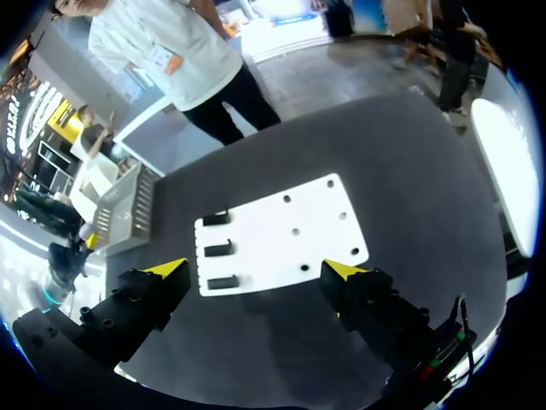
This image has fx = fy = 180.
Given pixel (299, 157) and pixel (356, 196), return the one closer to the camera. -> Pixel (356, 196), it seems.
Which is the more distant of pixel (376, 76) and pixel (281, 131)? -> Pixel (376, 76) is the more distant one.
Please give distance of pixel (356, 196) from pixel (281, 131). Use m. -> Roughly 0.222 metres.
In terms of distance to the camera, which is greater: pixel (281, 204) or pixel (122, 208)? -> My answer is pixel (122, 208).
